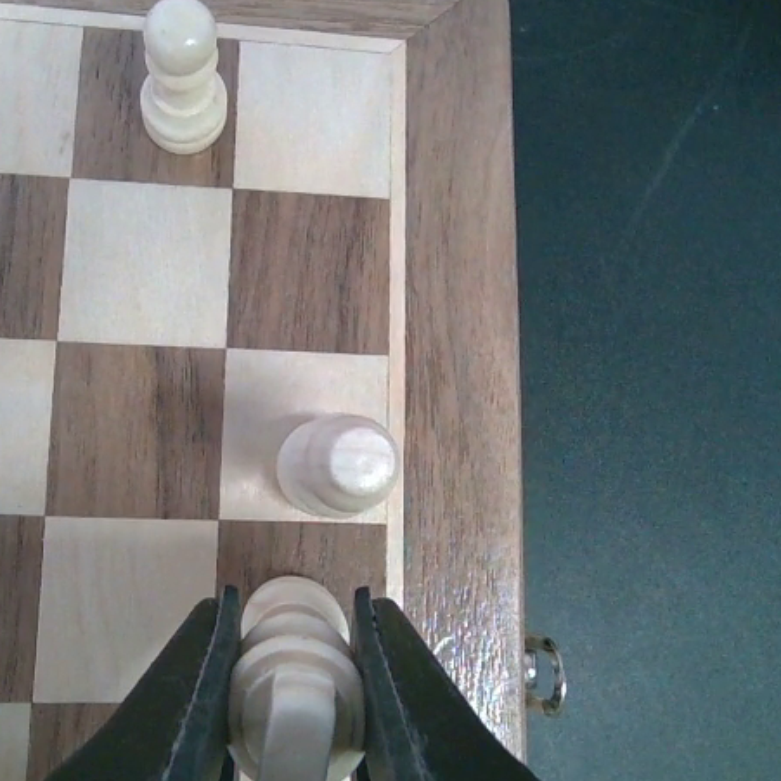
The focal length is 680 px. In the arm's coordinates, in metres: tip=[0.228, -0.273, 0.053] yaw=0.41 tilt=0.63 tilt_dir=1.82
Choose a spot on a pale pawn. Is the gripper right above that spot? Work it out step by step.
Pale pawn: at (182, 97)
Where the gripper would land: (299, 635)
Error right in the picture: about -0.019 m
Error up in the picture: about 0.086 m
Picture right, in the arm's axes = (cos(yaw), sin(yaw)) = (cos(0.41), sin(0.41)) = (0.917, 0.399)
Picture up, in the arm's axes = (-sin(yaw), cos(yaw)) = (-0.399, 0.917)
Move = error right * picture right + error up * picture up = -0.019 * (0.917, 0.399) + 0.086 * (-0.399, 0.917) = (-0.052, 0.071) m
Target = tip + move = (0.228, -0.273) + (-0.052, 0.071) = (0.176, -0.202) m
Length of the move = sqrt((-0.052)^2 + 0.071^2) = 0.088 m
Lined up (within 0.02 m)? 0.088 >= 0.02, so no
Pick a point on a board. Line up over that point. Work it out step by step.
Board: at (40, 336)
Where the gripper would land: (299, 635)
Error right in the picture: about -0.044 m
Error up in the picture: about 0.047 m
Picture right, in the arm's axes = (cos(yaw), sin(yaw)) = (cos(0.41), sin(0.41)) = (0.917, 0.399)
Picture up, in the arm's axes = (-sin(yaw), cos(yaw)) = (-0.399, 0.917)
Move = error right * picture right + error up * picture up = -0.044 * (0.917, 0.399) + 0.047 * (-0.399, 0.917) = (-0.059, 0.026) m
Target = tip + move = (0.228, -0.273) + (-0.059, 0.026) = (0.169, -0.247) m
Length of the move = sqrt((-0.059)^2 + 0.026^2) = 0.064 m
Lined up already (within 0.02 m)? 0.064 >= 0.02, so no
